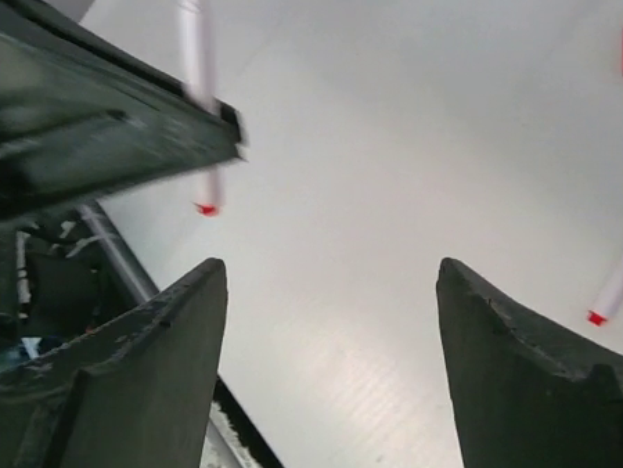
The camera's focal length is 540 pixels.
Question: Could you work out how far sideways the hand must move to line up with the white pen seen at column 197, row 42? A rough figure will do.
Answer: 0.04 m to the left

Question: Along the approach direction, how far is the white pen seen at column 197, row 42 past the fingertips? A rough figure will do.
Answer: 0.06 m

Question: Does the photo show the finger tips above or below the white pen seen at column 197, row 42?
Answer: below

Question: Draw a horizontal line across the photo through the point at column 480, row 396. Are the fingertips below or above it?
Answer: above

